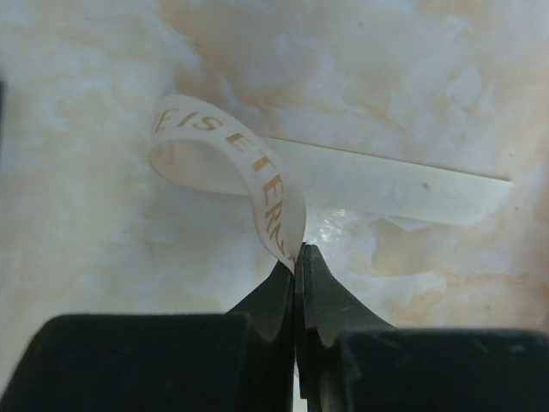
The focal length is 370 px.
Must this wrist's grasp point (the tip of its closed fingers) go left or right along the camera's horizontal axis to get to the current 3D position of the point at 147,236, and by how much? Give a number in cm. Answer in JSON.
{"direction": "left", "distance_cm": 6.3}

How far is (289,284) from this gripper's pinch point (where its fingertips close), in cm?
4.7

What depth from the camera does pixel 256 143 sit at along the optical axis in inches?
5.46

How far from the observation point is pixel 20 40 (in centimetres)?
13.0

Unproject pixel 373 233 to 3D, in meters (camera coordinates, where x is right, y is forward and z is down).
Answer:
(0.046, 0.170, 0.013)

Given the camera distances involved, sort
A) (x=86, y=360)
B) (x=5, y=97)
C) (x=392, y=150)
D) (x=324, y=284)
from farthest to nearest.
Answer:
(x=392, y=150) → (x=5, y=97) → (x=324, y=284) → (x=86, y=360)

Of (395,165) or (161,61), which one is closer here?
(161,61)

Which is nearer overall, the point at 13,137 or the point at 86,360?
the point at 86,360

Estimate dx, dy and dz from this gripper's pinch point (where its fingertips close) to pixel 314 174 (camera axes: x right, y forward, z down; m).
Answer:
(0.006, 0.009, -0.033)

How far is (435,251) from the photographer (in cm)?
17.8

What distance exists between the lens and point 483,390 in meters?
0.029

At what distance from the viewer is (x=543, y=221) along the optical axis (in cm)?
18.3

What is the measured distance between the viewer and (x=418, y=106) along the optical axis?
0.510 feet

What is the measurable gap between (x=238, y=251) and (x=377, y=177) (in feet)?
0.228

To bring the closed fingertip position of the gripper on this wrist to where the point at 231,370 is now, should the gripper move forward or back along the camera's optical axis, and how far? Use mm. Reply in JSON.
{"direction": "back", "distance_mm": 117}

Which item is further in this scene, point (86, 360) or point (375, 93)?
point (375, 93)

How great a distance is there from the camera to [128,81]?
0.138m

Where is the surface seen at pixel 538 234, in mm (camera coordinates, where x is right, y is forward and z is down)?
(140, 185, 15)

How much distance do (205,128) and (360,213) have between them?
0.078 metres

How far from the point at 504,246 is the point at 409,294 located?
0.186 ft

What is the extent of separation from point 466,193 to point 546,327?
0.109 meters

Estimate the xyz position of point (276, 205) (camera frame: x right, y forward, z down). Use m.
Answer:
(0.001, 0.135, 0.000)

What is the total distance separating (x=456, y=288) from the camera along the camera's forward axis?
0.614ft

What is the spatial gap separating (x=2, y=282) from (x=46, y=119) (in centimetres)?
6.8

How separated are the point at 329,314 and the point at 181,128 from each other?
0.288 ft

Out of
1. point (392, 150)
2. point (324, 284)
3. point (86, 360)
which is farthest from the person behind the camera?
point (392, 150)

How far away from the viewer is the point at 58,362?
0.033m
